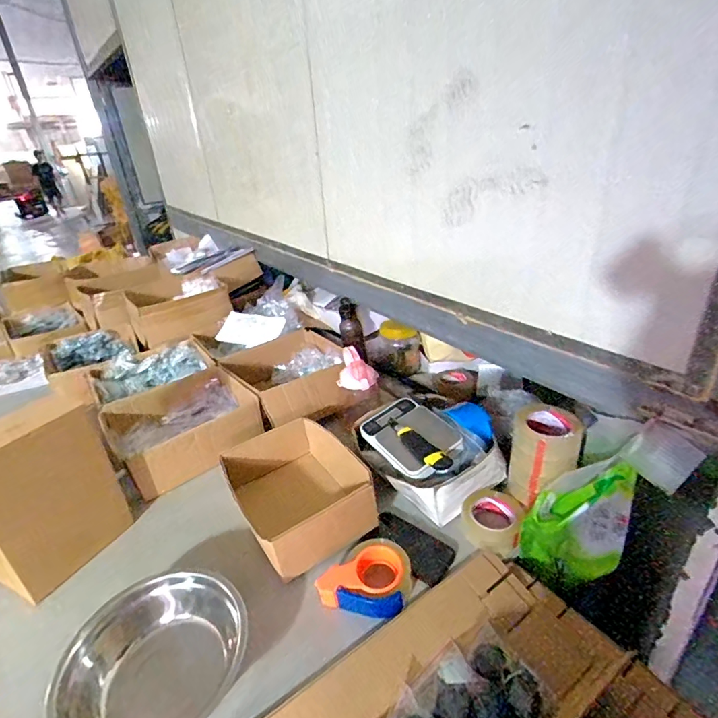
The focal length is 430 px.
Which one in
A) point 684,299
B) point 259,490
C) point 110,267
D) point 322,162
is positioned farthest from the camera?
point 110,267

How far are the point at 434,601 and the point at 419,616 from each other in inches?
1.27

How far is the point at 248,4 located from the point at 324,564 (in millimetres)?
1459

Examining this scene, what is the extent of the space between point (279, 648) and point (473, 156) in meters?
0.883

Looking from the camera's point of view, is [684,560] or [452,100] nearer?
[684,560]

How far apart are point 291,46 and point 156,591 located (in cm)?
126.6

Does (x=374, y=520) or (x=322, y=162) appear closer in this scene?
(x=374, y=520)

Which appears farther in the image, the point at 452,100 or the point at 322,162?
the point at 322,162

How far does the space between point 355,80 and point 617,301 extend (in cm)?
72.2

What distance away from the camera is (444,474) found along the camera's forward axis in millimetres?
855

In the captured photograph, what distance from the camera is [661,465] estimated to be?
63.0cm

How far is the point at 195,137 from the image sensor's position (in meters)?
1.969

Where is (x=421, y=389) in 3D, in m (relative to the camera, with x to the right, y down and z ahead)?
(0.181, 0.088, 1.243)

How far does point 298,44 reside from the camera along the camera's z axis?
1101mm

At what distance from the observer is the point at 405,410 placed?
37.78 inches

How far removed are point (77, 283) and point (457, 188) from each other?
1.542 m

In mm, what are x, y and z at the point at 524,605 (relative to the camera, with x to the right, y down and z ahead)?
(265, 395, 692)

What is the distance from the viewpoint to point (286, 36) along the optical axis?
1.132 meters

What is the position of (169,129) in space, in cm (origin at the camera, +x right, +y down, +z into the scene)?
(-94.1, -113.9, 214.6)

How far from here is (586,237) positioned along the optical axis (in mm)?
634

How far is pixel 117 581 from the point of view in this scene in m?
0.788

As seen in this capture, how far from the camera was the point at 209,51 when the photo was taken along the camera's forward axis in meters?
1.500

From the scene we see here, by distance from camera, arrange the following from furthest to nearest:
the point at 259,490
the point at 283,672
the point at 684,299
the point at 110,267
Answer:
the point at 110,267 → the point at 259,490 → the point at 283,672 → the point at 684,299
